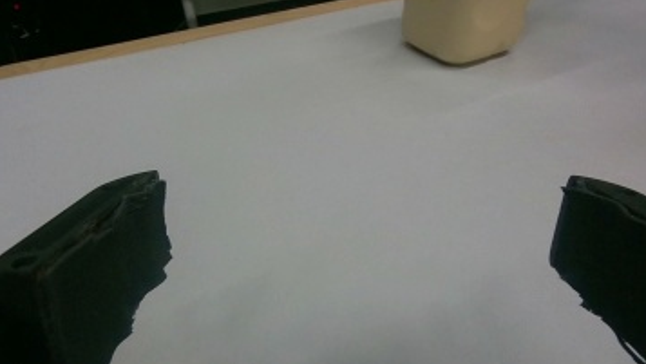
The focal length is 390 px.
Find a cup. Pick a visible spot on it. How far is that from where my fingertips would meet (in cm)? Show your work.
Where the fingertips would meet: at (355, 200), depth ≈ 11.4 cm
Cup: at (467, 6), depth ≈ 29.3 cm
Forward = object depth - fingertip depth = 29.3 - 11.4 = 17.9 cm
Right of the fingertips ≈ 10.0 cm
Down from the fingertips ≈ -13.3 cm
Distance = √(forward² + right² + down²) = √(17.9² + 10.0² + (-13.3)²) = 24.4 cm
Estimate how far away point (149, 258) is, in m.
0.08
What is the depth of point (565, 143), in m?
0.24
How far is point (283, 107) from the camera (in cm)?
29.1
